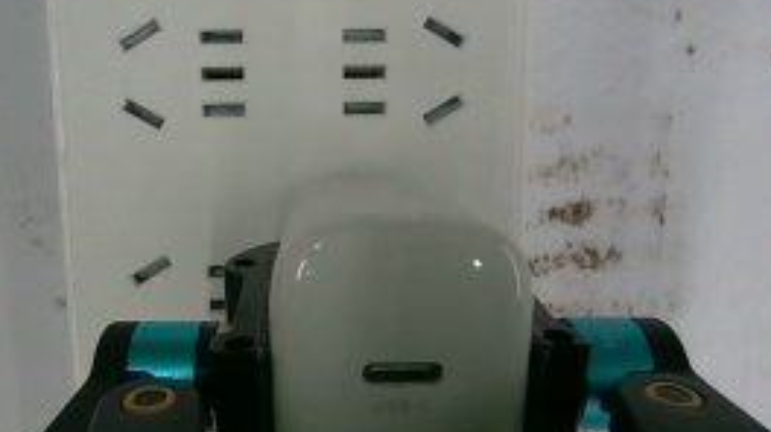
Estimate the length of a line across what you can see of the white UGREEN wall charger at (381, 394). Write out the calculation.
Real size ≈ 3.0 cm
Edge pixels: (275, 394), (524, 394)
Size in the image = 524 − 275 = 249 px
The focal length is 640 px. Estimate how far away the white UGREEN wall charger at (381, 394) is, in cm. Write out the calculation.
Depth = focal length × real size / size in the image = 640 × 3.0 / 249 = 7.7 cm
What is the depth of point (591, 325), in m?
0.088
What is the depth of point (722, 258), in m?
0.149
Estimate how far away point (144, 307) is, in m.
0.118
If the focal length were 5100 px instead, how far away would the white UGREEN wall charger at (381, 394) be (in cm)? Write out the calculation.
Depth = focal length × real size / size in the image = 5100 × 3.0 / 249 = 61.4 cm
